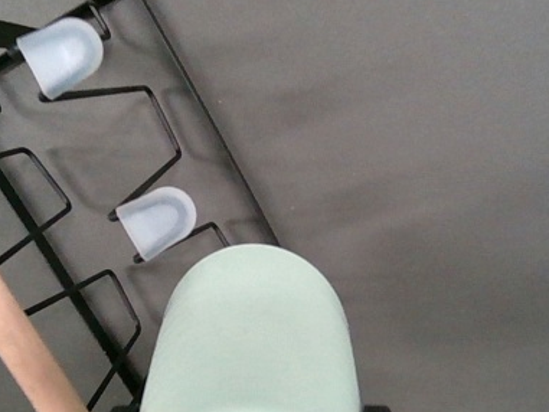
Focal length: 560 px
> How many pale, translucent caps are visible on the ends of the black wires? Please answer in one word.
Two
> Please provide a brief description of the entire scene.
A black wire rack with pale, translucent tips rests on a plain grey surface at the left of the view. A smooth, rounded, pale green object extends up from the bottom edge, and part of a tan, rod-like object is visible at the lower left.
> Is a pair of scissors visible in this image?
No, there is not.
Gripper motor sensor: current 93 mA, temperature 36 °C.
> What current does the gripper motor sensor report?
93 mA
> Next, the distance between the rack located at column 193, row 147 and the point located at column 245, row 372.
The direct distance between the rack located at column 193, row 147 and the point located at column 245, row 372 works out to 22.2 centimeters.
